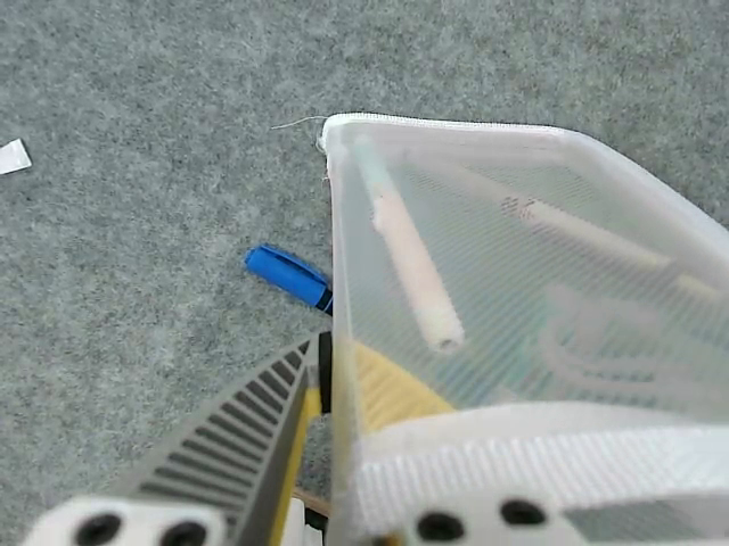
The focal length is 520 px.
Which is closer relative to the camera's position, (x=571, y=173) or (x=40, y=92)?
(x=571, y=173)

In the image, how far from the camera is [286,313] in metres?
0.237

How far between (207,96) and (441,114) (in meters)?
0.106

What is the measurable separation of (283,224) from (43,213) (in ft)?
0.338

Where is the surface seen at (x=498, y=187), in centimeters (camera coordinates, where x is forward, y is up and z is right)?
(18.7, 2.9, 5.3)

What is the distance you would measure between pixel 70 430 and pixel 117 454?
0.025 m

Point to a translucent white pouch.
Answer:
[513, 286]

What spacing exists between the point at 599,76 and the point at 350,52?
0.113 metres

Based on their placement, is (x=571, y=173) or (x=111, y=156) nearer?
(x=571, y=173)

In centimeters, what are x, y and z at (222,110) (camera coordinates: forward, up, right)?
(23.4, 7.1, -5.8)

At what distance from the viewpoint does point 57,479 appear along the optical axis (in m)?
0.246

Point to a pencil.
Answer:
(410, 262)

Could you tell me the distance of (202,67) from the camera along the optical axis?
23.2 centimetres

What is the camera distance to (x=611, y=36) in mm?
231

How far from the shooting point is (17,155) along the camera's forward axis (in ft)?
0.744

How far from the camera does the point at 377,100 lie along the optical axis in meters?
0.237

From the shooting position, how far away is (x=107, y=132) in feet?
0.756

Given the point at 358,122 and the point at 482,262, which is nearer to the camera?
the point at 482,262

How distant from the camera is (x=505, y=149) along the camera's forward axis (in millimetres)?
187
